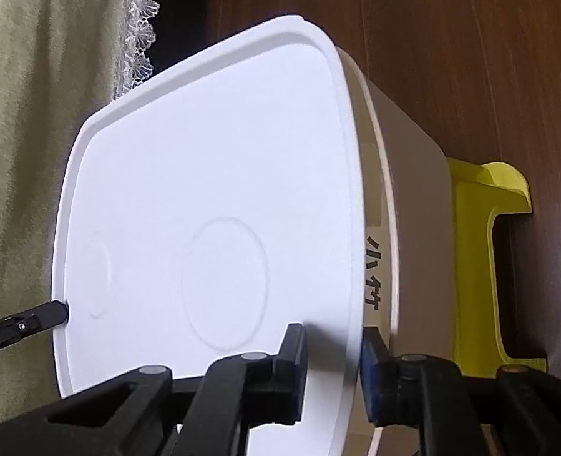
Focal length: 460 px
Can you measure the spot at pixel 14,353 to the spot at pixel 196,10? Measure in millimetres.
Approx. 682 mm
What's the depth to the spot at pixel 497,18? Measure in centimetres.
Approx. 42.3 cm
